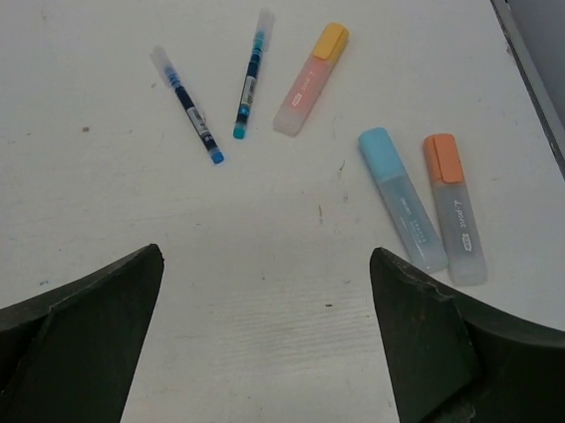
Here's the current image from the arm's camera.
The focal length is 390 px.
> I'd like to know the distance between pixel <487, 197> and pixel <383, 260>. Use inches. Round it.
8 in
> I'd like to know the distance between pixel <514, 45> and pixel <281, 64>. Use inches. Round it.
8 in
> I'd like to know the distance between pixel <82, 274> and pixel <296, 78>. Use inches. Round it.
10 in
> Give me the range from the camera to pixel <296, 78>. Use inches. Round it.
14 in
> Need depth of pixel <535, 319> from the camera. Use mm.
262 mm
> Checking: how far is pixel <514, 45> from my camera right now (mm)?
354 mm
